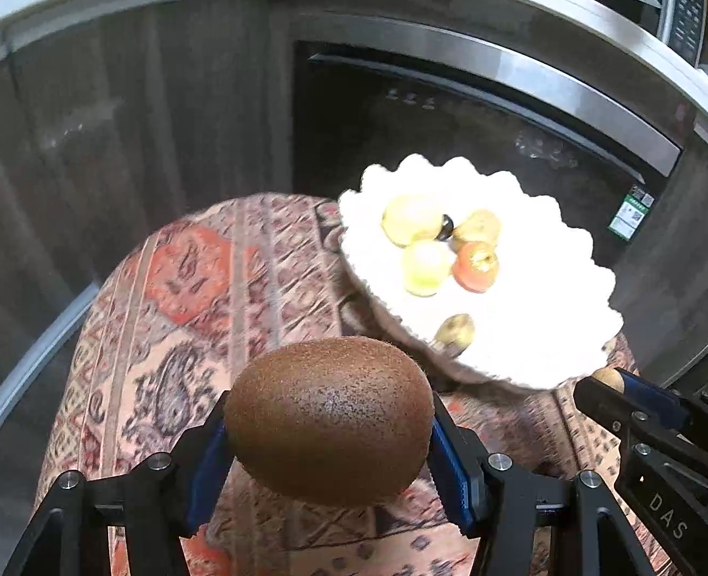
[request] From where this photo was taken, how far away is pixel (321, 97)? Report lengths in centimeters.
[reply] 47.4 centimeters
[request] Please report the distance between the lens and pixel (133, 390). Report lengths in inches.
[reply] 8.3 inches
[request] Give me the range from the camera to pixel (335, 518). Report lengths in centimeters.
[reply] 17.7 centimeters
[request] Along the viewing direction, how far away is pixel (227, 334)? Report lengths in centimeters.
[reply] 25.9 centimeters
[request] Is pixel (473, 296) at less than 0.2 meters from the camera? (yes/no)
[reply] no
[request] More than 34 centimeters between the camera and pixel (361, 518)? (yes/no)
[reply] no
